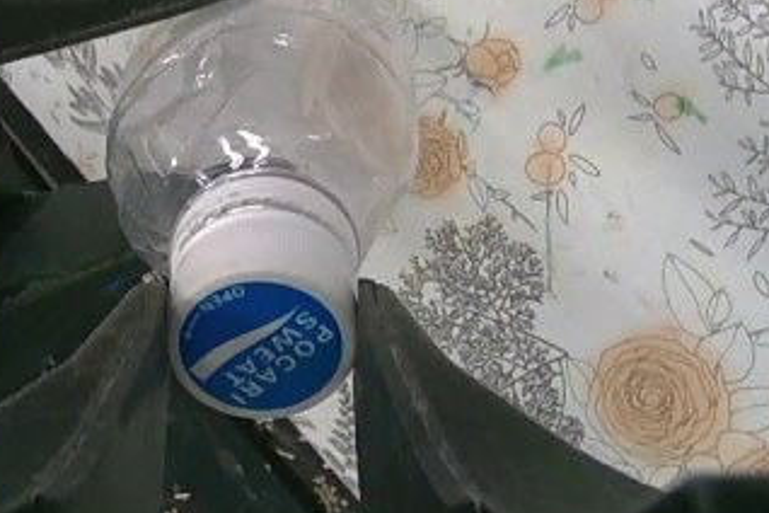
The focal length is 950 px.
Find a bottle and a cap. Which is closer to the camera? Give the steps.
Bottle: pixel (264, 119), depth ≈ 16.7 cm
Cap: pixel (264, 248), depth ≈ 13.7 cm
Comparison: 13.7 < 16.7
Closer to the camera: cap
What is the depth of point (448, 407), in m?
0.094
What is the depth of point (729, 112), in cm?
27.1
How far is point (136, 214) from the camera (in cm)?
18.8
